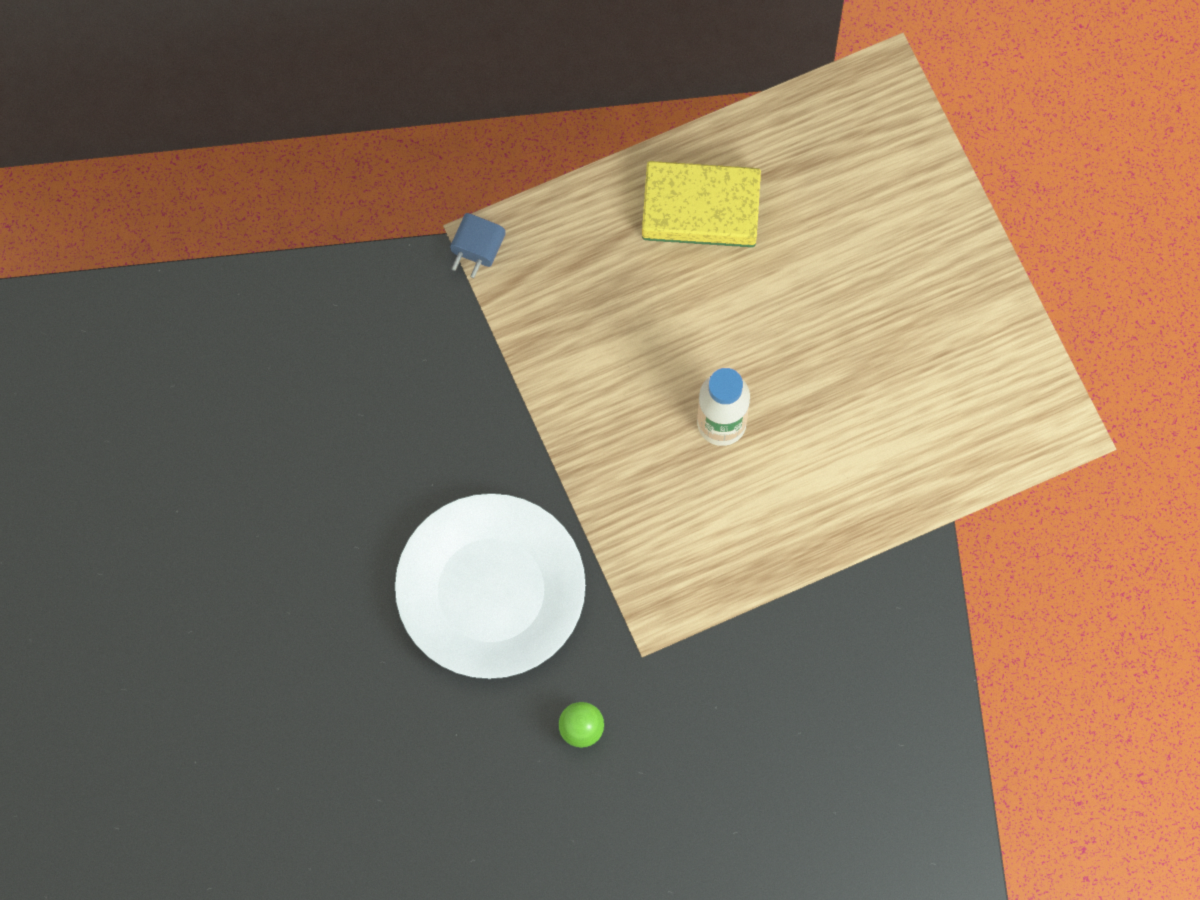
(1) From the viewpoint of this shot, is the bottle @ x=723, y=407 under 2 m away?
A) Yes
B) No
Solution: B) No
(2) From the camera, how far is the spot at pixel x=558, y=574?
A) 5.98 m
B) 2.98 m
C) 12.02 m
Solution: B) 2.98 m
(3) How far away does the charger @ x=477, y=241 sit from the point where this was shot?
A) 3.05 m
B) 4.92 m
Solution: A) 3.05 m
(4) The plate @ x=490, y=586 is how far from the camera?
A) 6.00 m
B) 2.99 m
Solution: B) 2.99 m
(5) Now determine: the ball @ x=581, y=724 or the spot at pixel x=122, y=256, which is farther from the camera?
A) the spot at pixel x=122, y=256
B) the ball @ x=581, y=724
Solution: A) the spot at pixel x=122, y=256
